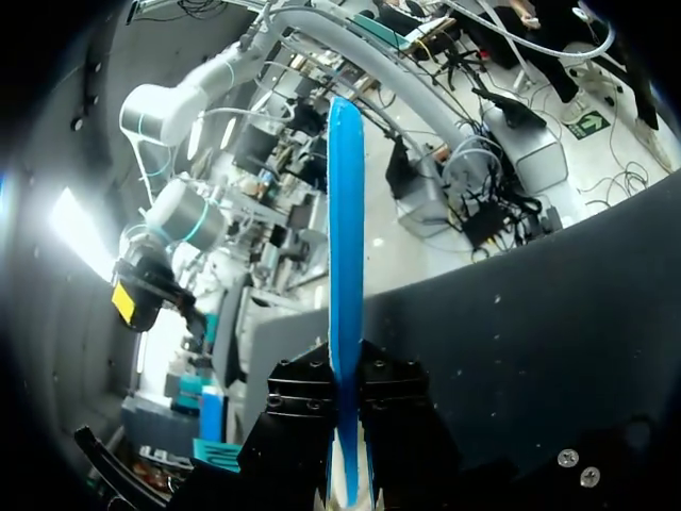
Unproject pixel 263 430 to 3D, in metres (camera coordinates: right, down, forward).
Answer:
(-0.026, 0.052, 0.052)

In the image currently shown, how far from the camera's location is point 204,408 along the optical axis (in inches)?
38.77

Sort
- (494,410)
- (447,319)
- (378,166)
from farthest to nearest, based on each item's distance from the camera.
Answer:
(378,166), (447,319), (494,410)

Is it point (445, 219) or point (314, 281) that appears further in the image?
point (314, 281)

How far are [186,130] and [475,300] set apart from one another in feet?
1.872

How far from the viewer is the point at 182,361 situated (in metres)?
3.003

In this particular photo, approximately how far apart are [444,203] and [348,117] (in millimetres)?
880

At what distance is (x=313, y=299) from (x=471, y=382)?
188.4 cm

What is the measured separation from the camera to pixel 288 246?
7.256 feet

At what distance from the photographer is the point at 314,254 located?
2.084 meters

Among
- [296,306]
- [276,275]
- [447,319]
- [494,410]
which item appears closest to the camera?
[494,410]

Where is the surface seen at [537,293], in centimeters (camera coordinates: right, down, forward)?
(13.7, 2.3, 11.6)

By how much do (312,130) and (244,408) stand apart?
3928mm

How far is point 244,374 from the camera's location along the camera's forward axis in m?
1.073

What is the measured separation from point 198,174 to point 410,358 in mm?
5867

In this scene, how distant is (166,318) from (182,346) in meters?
0.591

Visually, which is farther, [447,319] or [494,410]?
[447,319]

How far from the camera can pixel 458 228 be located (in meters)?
0.888

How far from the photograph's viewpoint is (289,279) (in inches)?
96.66

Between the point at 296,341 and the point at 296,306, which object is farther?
the point at 296,306

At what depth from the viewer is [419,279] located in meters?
1.070

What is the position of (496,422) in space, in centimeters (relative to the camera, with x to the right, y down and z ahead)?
(10.6, 11.3, 10.1)

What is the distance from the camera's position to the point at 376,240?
1519 millimetres
